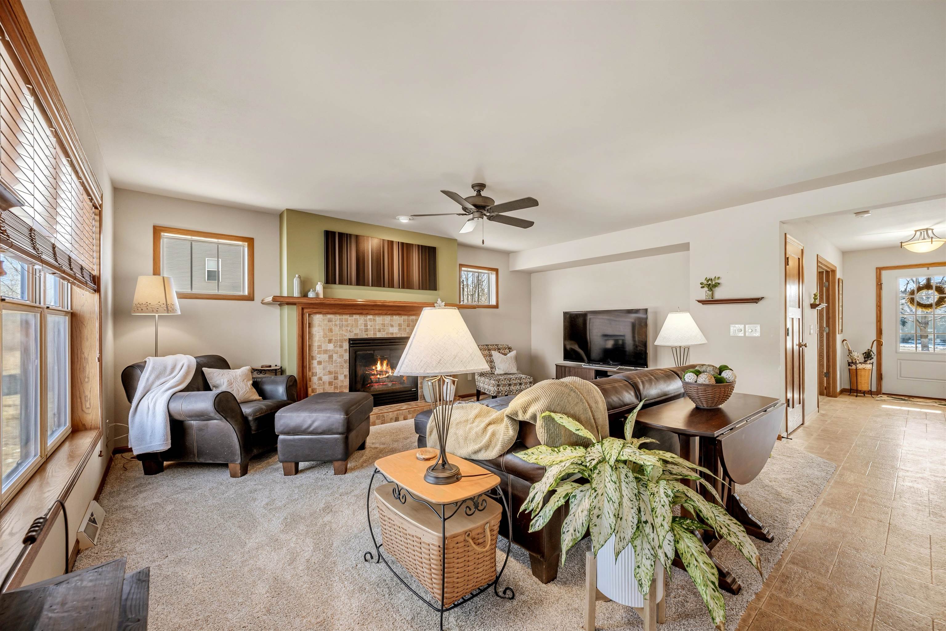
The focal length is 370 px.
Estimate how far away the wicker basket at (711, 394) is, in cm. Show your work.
Endpoints: (681, 383), (734, 385)
Actual size ≈ 27.5 cm
Apparent size = sqrt((734 - 681)^2 + (385 - 383)^2) = 53 px
Distance from the camera = focal length * actual size / apparent size = 370 * 27.5 / 53 = 192.0 cm
